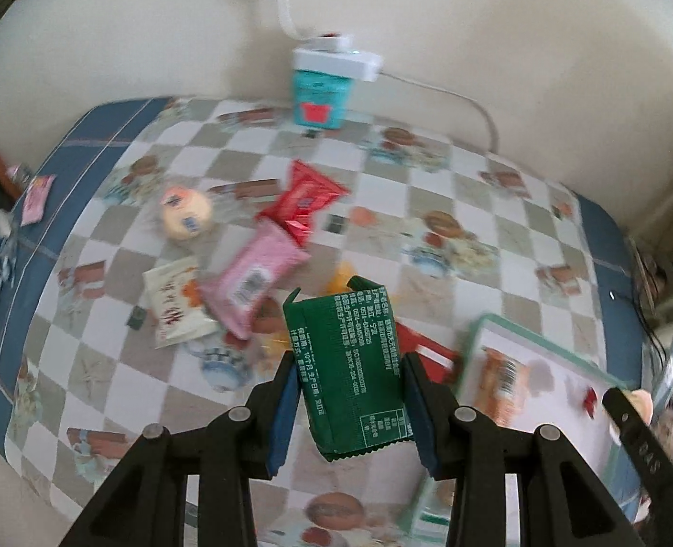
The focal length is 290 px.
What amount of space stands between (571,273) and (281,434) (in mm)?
461

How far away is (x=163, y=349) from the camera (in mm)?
243

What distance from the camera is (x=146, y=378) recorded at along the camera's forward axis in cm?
22.8

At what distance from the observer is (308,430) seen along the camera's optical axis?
0.748ft

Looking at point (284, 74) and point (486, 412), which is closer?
point (486, 412)

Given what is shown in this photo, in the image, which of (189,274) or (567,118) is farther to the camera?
(567,118)

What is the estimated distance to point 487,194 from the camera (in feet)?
1.272

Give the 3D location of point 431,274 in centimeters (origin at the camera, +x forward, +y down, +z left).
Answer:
(31.2, 0.1, -10.5)

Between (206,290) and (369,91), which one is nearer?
(206,290)

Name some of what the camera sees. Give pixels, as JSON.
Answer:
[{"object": "plain cream wall", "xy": [517, 41]}]

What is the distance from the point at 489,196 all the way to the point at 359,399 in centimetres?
39.4

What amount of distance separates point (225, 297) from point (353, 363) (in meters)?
0.171

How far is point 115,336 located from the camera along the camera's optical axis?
0.240 metres

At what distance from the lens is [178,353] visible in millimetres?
244

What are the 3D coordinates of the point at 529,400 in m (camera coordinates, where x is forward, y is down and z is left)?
(0.251, 0.140, -0.213)

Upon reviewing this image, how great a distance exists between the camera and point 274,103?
433mm

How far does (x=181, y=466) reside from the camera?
0.062m

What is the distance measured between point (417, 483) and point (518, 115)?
1.749ft
